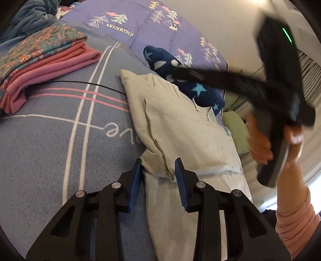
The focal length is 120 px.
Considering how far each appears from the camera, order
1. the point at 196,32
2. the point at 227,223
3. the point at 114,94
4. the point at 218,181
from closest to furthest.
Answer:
the point at 227,223, the point at 114,94, the point at 218,181, the point at 196,32

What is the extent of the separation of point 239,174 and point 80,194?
0.440 meters

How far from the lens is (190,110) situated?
31.2 centimetres

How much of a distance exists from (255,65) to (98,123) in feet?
6.668

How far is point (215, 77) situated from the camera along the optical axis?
0.089m

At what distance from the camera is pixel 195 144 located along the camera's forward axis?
200 mm

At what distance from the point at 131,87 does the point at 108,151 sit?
10.1 cm

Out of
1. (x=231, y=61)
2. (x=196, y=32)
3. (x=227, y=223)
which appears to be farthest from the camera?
(x=231, y=61)

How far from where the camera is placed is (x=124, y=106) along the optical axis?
160 millimetres

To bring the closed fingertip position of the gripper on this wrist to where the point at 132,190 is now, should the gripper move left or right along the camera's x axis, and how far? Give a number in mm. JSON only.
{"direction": "left", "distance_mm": 19}

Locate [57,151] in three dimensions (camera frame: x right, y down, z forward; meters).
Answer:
(-0.087, 0.018, 0.077)

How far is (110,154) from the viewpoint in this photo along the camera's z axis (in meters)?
0.109

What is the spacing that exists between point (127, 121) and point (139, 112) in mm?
19

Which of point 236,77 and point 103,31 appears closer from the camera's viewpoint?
point 236,77

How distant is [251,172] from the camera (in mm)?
1051

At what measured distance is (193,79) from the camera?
0.111m

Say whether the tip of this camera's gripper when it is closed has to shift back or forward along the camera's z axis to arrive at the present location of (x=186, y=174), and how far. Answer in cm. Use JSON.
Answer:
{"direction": "back", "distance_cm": 3.7}

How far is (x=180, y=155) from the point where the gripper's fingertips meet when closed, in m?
0.039

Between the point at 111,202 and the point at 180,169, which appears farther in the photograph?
the point at 180,169

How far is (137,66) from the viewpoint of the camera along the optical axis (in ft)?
0.940

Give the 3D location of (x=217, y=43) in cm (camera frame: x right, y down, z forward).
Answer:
(65.9, -97.3, 101.6)

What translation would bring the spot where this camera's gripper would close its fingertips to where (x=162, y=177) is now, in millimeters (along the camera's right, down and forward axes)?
(4, 15, -6)

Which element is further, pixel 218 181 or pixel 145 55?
pixel 145 55

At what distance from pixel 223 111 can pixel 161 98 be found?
1435 millimetres

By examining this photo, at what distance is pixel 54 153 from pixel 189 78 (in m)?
0.145

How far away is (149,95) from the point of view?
191 millimetres

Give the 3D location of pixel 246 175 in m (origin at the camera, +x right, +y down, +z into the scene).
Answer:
(1.011, 0.516, 1.089)
